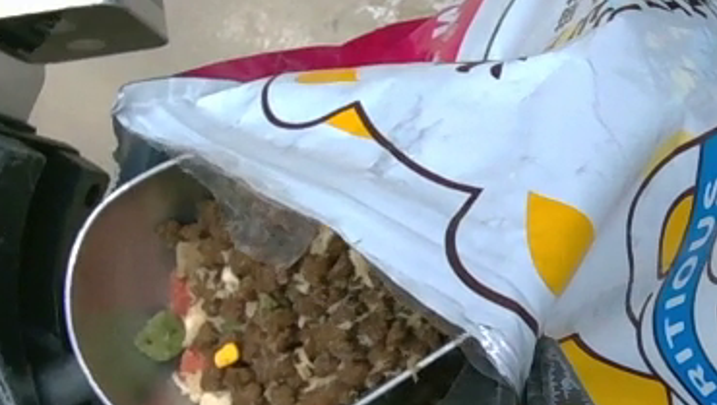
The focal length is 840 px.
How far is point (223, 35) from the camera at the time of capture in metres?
0.492

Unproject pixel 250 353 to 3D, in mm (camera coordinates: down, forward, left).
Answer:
(41, 237, 28)

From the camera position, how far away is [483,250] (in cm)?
13.0

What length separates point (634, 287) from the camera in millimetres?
153

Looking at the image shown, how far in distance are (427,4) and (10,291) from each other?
0.906 feet

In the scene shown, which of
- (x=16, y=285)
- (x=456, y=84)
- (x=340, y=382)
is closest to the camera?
(x=456, y=84)

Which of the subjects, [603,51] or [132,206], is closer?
[603,51]

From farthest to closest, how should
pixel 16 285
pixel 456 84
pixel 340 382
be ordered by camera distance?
1. pixel 16 285
2. pixel 340 382
3. pixel 456 84

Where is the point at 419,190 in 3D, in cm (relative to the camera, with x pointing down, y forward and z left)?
(-0.2, 14.2, -1.1)

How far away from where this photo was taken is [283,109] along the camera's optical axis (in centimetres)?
16.0

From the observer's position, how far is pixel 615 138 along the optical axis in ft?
0.474

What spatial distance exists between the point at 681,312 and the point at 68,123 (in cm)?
42.5

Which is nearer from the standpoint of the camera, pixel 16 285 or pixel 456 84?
pixel 456 84

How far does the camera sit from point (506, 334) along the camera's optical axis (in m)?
0.120

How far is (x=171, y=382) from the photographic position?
0.254 m

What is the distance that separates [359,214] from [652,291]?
0.196ft

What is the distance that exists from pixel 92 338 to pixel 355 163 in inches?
4.84

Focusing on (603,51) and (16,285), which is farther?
(16,285)

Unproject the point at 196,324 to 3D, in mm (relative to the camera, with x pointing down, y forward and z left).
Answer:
(35, 251, 44)

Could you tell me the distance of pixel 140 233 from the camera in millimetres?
250

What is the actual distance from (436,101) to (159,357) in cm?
13.9

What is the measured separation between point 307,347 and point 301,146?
0.285ft

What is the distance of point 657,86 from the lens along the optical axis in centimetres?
15.5
